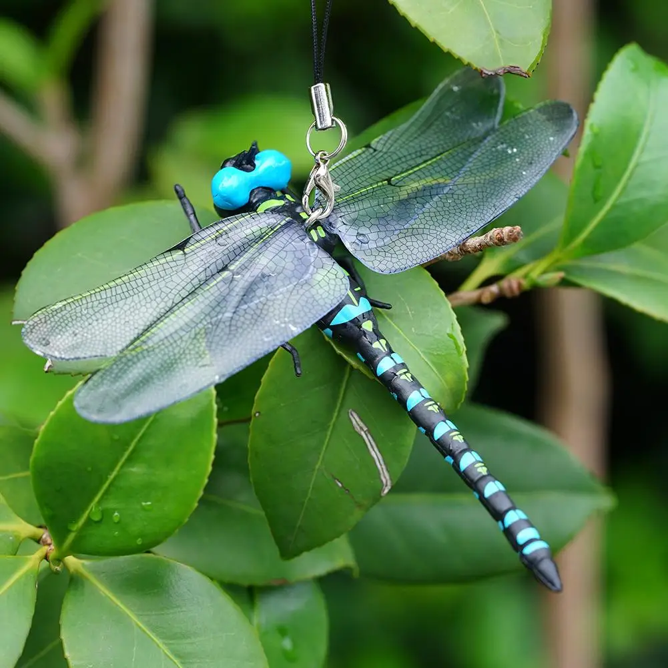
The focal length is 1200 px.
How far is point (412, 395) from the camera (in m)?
0.224
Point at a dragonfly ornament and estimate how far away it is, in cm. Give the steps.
Pixel: (303, 277)
Opposite edges: (47, 358), (572, 137)
Size in pixels = √((572 - 47)² + (358 - 137)²) = 570 px
Actual size ≈ 11.2 cm
Distance from the camera = focal length × actual size / size in pixels = 1200 × 11.2 / 570 = 23.6 cm
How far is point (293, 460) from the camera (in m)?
0.219
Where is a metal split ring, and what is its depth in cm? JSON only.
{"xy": [338, 147], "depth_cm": 24.2}
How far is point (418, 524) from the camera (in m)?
0.265
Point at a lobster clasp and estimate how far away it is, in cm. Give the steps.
Pixel: (320, 185)
Opposite edges: (316, 219), (322, 151)
Size in pixels = √((322 - 316)² + (219 - 151)²) = 68 px
Actual size ≈ 1.4 cm
Distance from the camera = focal length × actual size / size in pixels = 1200 × 1.4 / 68 = 24.7 cm
